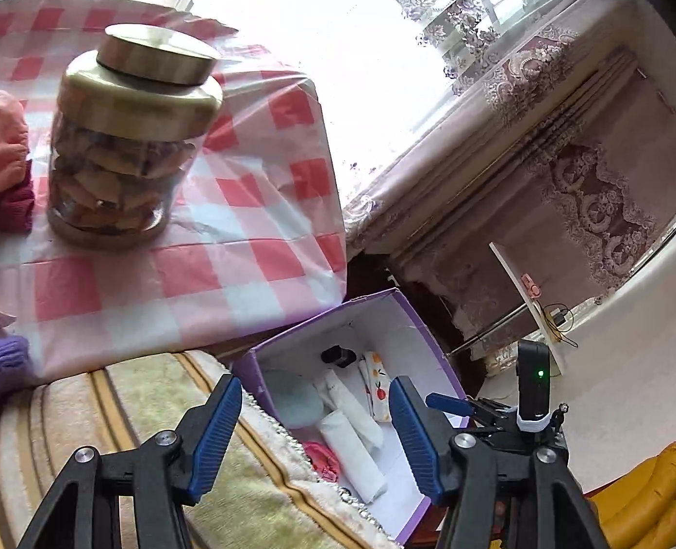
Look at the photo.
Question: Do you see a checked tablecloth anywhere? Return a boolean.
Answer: true

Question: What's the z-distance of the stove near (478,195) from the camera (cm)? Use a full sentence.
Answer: This image doesn't seem to have a stove in it.

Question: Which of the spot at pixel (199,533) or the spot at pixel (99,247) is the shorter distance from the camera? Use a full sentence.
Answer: Comparing the spot at pixel (199,533) with the spot at pixel (99,247), the nearer to the camera is the spot at pixel (199,533).

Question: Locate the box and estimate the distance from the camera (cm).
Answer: (426,335), 45.7 cm

